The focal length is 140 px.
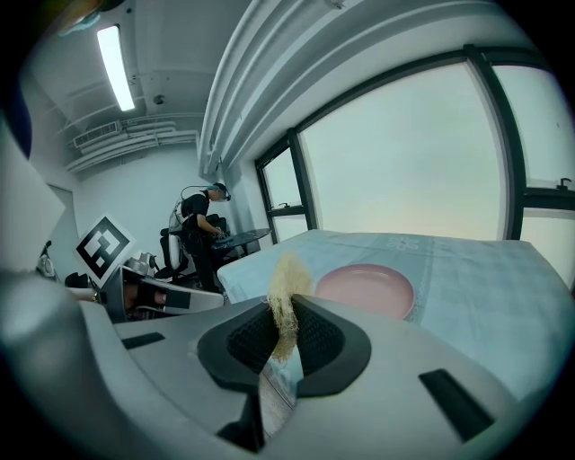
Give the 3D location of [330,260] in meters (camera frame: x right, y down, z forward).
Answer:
(0.188, 0.144, 0.560)

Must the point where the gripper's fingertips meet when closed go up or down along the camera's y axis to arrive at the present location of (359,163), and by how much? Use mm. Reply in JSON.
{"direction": "up", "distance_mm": 565}

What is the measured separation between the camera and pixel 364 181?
3.209 feet

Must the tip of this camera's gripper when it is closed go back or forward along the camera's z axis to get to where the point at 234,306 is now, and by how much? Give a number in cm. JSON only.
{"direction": "back", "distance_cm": 2.4}

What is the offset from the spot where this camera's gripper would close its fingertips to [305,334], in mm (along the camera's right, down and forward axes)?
(21, 26, -23)

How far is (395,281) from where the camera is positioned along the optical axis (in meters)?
0.300

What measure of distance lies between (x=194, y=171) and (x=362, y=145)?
2.918 metres

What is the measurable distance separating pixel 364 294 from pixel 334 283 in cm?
9.4

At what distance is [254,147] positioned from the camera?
1577 millimetres

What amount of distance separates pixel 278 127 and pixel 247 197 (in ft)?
3.726

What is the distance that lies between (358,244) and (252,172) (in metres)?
1.954

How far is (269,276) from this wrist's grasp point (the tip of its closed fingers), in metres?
0.464

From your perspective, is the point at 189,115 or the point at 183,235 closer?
the point at 183,235

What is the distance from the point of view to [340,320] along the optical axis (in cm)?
6.4

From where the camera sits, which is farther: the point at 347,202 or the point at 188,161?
the point at 188,161

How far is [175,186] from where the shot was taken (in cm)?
214.5

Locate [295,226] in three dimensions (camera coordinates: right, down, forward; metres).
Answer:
(0.113, 0.001, 1.828)

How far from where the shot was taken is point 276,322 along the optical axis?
92 mm

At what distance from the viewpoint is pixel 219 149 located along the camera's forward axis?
170.3cm

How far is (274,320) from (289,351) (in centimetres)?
3.7

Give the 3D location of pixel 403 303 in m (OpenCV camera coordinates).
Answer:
(0.270, 0.177, 0.228)

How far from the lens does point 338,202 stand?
1.246 m

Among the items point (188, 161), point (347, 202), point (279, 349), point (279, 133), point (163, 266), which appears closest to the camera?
point (279, 349)

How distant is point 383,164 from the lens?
2.691ft

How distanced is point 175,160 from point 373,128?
3203mm

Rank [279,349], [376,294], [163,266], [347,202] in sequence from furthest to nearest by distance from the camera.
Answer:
[163,266]
[347,202]
[376,294]
[279,349]
